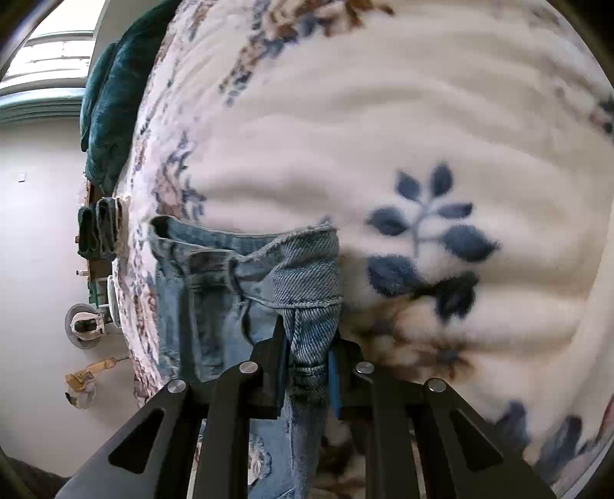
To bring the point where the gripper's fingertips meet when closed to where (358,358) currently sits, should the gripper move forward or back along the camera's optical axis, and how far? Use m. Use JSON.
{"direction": "back", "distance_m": 0.043}

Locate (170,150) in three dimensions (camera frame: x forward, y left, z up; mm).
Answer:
(292, 208, 171)

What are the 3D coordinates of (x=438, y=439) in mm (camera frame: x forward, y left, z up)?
(44, -37, -50)

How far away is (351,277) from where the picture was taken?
126mm

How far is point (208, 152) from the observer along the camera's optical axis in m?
0.21

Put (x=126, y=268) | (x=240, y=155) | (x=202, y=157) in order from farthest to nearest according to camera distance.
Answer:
(x=126, y=268)
(x=202, y=157)
(x=240, y=155)

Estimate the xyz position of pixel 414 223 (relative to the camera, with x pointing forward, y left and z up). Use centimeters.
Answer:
(10.1, -5.0, 1.8)

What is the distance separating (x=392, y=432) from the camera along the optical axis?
0.156 feet

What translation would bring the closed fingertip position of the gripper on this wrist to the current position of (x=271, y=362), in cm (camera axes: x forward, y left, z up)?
(-4.7, 1.4, -0.1)

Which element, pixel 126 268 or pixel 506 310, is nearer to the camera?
pixel 506 310

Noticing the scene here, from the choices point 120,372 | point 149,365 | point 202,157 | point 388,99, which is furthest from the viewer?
point 120,372

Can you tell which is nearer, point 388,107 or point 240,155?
point 388,107

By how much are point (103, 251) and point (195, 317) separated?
0.64 metres

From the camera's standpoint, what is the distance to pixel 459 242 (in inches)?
3.49

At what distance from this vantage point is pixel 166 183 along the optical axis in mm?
297

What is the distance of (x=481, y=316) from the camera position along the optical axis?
0.273 feet

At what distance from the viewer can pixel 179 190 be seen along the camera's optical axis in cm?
26.2

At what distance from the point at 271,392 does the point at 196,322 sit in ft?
0.56

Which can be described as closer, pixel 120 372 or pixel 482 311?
pixel 482 311

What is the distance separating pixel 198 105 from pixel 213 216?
0.17 meters

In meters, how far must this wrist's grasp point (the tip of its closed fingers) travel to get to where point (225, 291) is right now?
0.10

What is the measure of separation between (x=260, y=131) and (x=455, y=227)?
5.79 inches

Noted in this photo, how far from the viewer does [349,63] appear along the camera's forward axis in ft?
0.35

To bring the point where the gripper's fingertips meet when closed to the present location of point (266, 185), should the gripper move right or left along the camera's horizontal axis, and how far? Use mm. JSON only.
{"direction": "left", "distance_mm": 28}

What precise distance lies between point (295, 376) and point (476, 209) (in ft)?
0.35

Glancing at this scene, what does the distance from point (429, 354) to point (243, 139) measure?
197 millimetres

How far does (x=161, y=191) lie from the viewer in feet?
1.04
